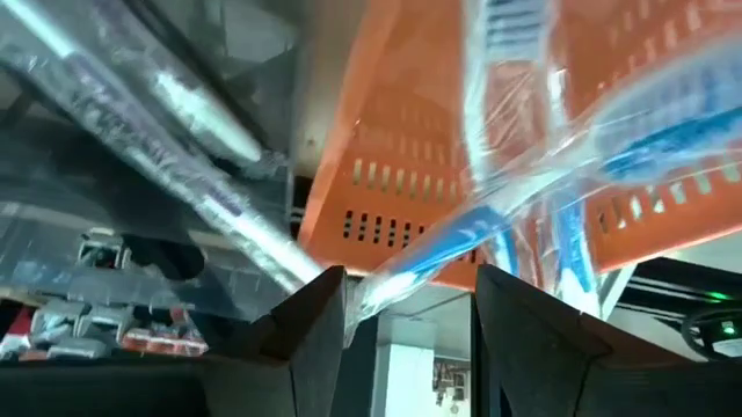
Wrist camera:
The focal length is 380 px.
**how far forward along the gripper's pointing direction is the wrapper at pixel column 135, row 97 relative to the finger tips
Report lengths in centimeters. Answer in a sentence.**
The wrapper at pixel column 135, row 97 lies ahead of the gripper tips, along the gripper axis, by 0.9 centimeters.

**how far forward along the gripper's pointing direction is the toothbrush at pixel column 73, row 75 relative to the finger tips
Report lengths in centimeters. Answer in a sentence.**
The toothbrush at pixel column 73, row 75 lies ahead of the gripper tips, along the gripper axis, by 0.5 centimeters.

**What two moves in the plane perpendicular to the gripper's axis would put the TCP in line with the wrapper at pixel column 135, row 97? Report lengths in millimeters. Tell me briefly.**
Move 75 millimeters to the left and 50 millimeters up.

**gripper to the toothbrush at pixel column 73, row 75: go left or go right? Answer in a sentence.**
To reach the toothbrush at pixel column 73, row 75, the hand has to go left.

